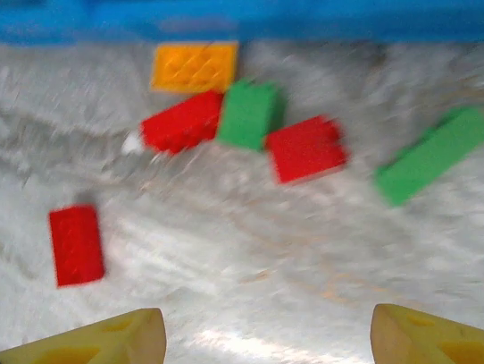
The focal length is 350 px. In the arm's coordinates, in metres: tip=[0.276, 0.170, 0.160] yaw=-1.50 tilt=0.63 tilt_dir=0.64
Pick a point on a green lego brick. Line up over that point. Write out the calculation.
Green lego brick: at (464, 128)
Going straight down, the gripper lands at: (348, 260)
Error right in the picture ≈ 0.066 m
Error up in the picture ≈ 0.071 m
Picture right, in the arm's axes = (cos(yaw), sin(yaw)) = (cos(-1.50), sin(-1.50)) = (0.071, -0.997)
Picture up, in the arm's axes = (-sin(yaw), cos(yaw)) = (0.997, 0.071)
Move = error right × picture right + error up × picture up = 0.066 × (0.071, -0.997) + 0.071 × (0.997, 0.071) = (0.075, -0.061) m
New position = tip + move = (0.276, 0.170) + (0.075, -0.061) = (0.351, 0.109) m
Distance to move = √(0.075² + (-0.061)²) = 0.097 m
Lined up already (within 0.02 m)? 0.097 ≥ 0.02, so no
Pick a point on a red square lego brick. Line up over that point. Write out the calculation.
Red square lego brick: at (188, 123)
Going straight down, the gripper lands at: (348, 260)
Error right in the picture ≈ -0.097 m
Error up in the picture ≈ 0.092 m
Picture right, in the arm's axes = (cos(yaw), sin(yaw)) = (cos(-1.50), sin(-1.50)) = (0.071, -0.997)
Picture up, in the arm's axes = (-sin(yaw), cos(yaw)) = (0.997, 0.071)
Move = error right × picture right + error up × picture up = -0.097 × (0.071, -0.997) + 0.092 × (0.997, 0.071) = (0.085, 0.103) m
New position = tip + move = (0.276, 0.170) + (0.085, 0.103) = (0.361, 0.273) m
Distance to move = √(0.085² + 0.103²) = 0.134 m
Lined up already (within 0.02 m)? 0.134 ≥ 0.02, so no
